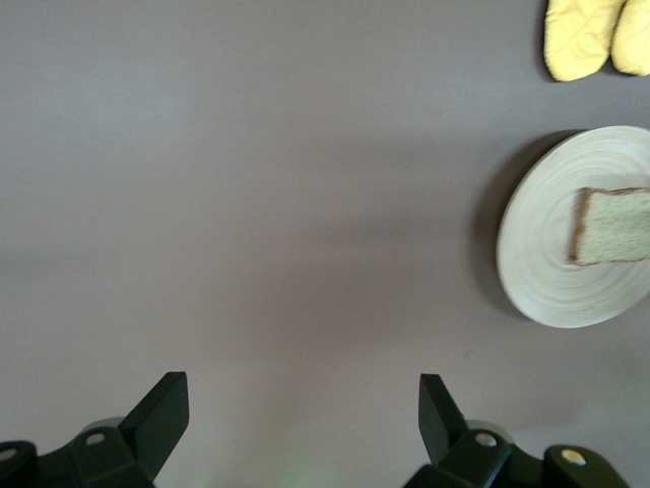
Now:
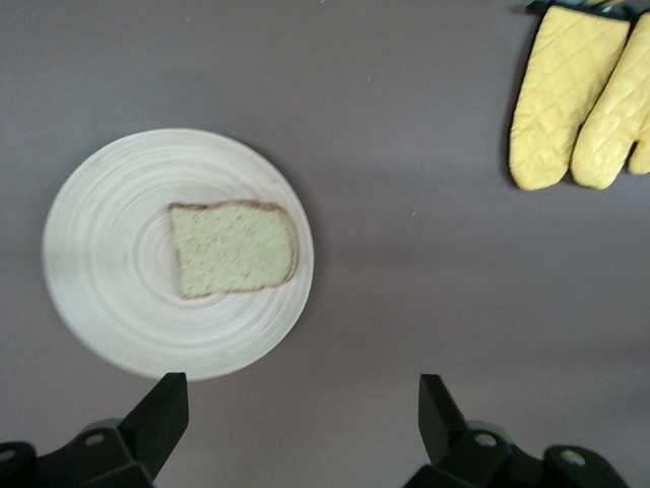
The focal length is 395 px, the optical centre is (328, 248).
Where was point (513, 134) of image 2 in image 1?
[549, 19]
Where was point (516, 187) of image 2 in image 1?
[552, 79]
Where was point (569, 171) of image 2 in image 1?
[609, 57]
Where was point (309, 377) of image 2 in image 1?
[348, 288]
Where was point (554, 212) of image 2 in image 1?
[591, 106]
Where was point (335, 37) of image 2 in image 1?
out of view
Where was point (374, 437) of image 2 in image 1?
[414, 345]
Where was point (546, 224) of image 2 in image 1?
[584, 119]
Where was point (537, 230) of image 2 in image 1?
[574, 126]
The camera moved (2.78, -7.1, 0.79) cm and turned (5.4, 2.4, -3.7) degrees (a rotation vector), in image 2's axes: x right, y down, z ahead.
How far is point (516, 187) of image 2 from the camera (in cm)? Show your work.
In image 1: (552, 79)
Lens distortion: small
With the camera's turn undone = (552, 79) rotated by (-5.4, -2.4, 3.7) degrees = (532, 138)
Shift in y = 138 - 187 = -49 px
Pixels from centre = 138 - 248 = -110 px
Depth = (focal length · move down - pixels from centre · move ahead) / shift = (395 · (-7.1) - (-110) · 0.79) / (-49) = (-2804.5 - (-86.9)) / (-49) = -2717.6 / (-49) = 55.5 cm
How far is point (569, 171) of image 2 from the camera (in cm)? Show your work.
In image 1: (609, 57)
Lens distortion: small
With the camera's turn undone = (609, 57) rotated by (-5.4, -2.4, 3.7) degrees = (585, 122)
Shift in y = 122 - 171 = -49 px
Pixels from centre = 122 - 248 = -126 px
Depth = (focal length · move down - pixels from centre · move ahead) / shift = (395 · (-7.1) - (-126) · 0.79) / (-49) = (-2804.5 - (-99.54)) / (-49) = -2704.96 / (-49) = 55.2 cm
